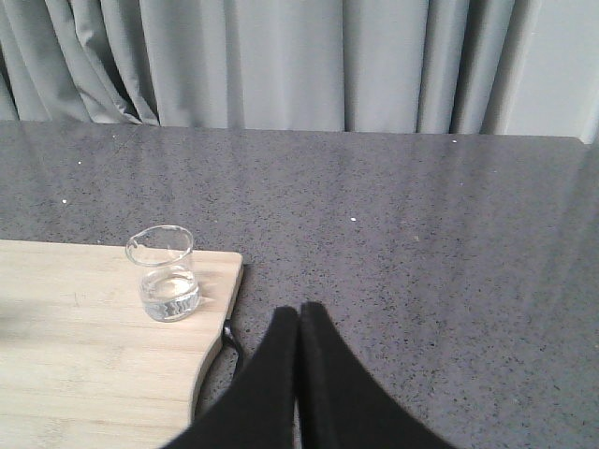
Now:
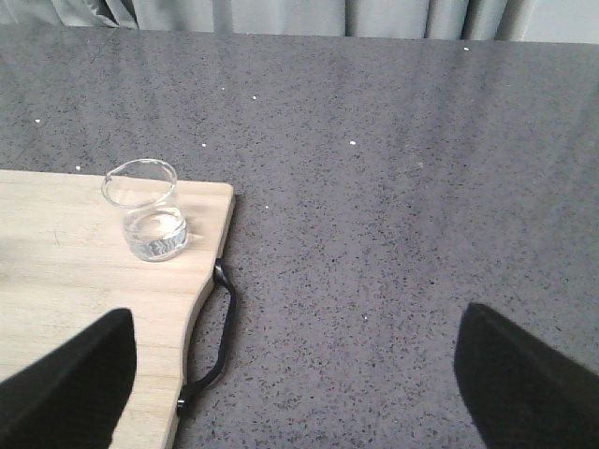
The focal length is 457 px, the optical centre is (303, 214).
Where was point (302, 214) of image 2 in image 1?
[307, 281]
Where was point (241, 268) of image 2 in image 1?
[248, 330]
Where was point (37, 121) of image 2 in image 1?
[64, 201]
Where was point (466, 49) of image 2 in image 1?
[454, 141]
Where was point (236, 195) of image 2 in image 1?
[244, 265]
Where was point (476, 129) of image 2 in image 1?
[467, 208]
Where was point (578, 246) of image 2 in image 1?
[571, 311]
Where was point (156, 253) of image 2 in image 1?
[170, 313]
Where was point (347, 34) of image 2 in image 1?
[346, 129]
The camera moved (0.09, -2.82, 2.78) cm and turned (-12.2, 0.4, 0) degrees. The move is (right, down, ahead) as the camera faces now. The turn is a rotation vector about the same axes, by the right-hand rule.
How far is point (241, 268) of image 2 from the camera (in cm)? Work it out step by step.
In image 1: (248, 330)
Lens distortion: small
Corrected for the turn = (248, 330) rotated by (12.2, -0.4, 0) degrees = (246, 230)
Shift in y = 230 - 268 = -38 px
Pixels from centre = 230 - 214 = 16 px
Depth = (focal length * move down - pixels from centre * move ahead) / shift = (457 * (-2.82) - 16 * 2.78) / (-38) = (-1288.74 - 44.48) / (-38) = -1333.22 / (-38) = 35.1 cm
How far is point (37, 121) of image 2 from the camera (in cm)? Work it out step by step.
In image 1: (64, 201)
Lens distortion: small
Corrected for the turn = (64, 201) rotated by (12.2, -0.4, 0) degrees = (53, 101)
Shift in y = 101 - 121 = -20 px
Pixels from centre = 101 - 214 = -113 px
Depth = (focal length * move down - pixels from centre * move ahead) / shift = (457 * (-2.82) - (-113) * 2.78) / (-20) = (-1288.74 - (-314.14)) / (-20) = -974.6 / (-20) = 48.7 cm
